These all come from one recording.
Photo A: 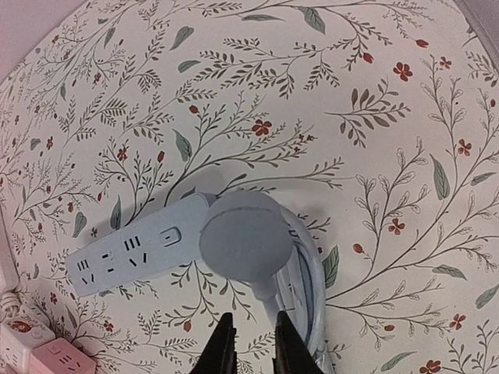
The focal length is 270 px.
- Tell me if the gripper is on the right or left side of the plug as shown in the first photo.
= right
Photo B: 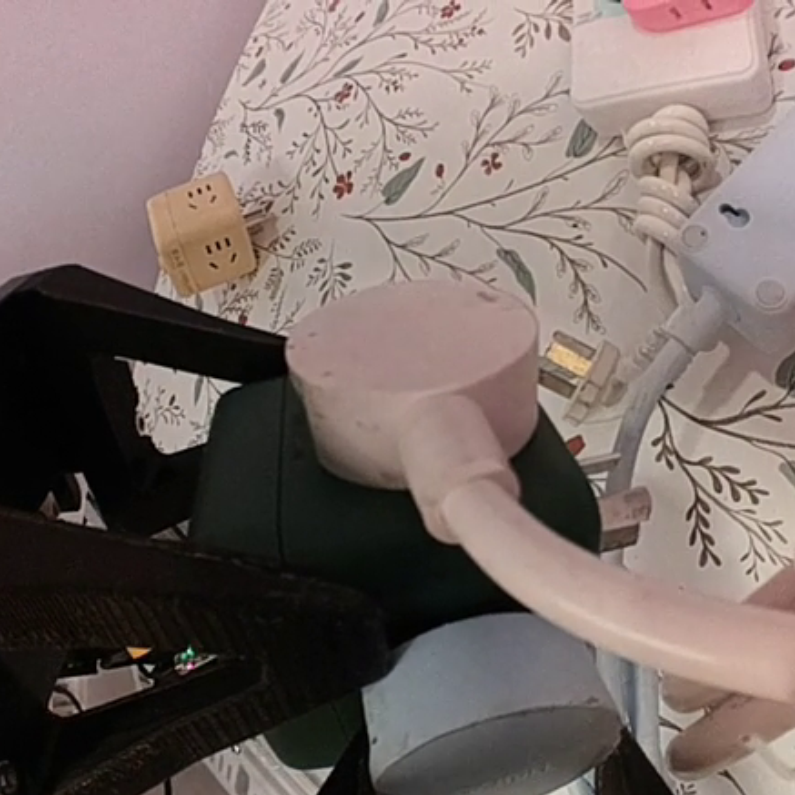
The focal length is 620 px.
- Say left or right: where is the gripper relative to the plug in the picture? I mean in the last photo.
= right
